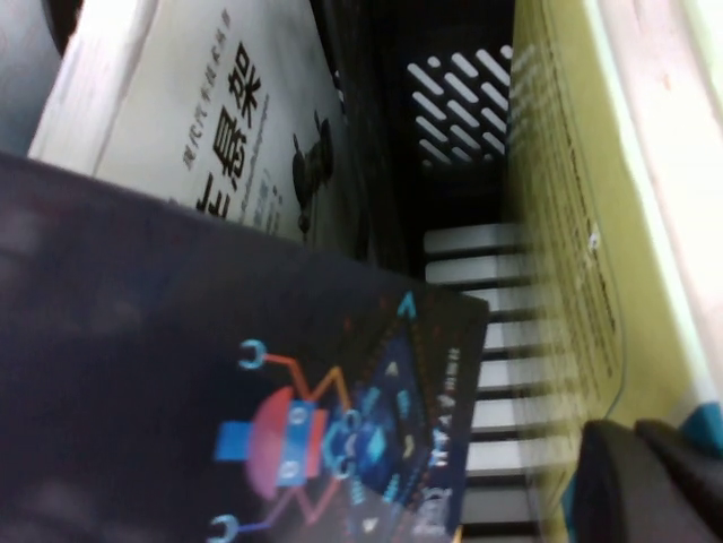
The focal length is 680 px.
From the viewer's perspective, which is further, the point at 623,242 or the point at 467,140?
the point at 467,140

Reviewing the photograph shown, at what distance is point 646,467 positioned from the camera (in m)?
0.096

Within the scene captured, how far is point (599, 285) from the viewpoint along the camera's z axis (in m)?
0.154

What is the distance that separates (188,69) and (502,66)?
209 mm

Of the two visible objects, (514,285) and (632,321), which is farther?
(514,285)

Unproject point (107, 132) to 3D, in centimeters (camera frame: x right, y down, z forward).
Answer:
(-5.8, -3.5, 15.8)

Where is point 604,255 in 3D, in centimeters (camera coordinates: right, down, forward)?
(5.2, -0.7, 14.6)

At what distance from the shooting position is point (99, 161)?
155 mm

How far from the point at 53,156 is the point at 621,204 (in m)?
0.122

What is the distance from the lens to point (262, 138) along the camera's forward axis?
0.815 ft

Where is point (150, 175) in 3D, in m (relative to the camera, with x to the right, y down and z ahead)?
(-0.053, -0.028, 0.175)

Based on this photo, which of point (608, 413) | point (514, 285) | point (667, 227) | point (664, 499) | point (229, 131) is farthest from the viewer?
point (514, 285)

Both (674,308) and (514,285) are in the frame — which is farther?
(514,285)

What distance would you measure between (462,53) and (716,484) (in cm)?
29.4

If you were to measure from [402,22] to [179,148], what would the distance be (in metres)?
0.183

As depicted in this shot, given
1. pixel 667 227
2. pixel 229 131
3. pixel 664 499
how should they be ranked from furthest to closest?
1. pixel 229 131
2. pixel 667 227
3. pixel 664 499

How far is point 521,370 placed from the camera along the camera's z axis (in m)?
0.334

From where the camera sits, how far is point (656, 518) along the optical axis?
0.084m

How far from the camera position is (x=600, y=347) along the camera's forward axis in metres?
0.156

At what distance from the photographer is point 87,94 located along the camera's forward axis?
0.162m

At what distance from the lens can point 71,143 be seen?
15.7 cm

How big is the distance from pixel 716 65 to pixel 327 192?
0.739ft

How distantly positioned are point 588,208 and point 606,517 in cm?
8.0
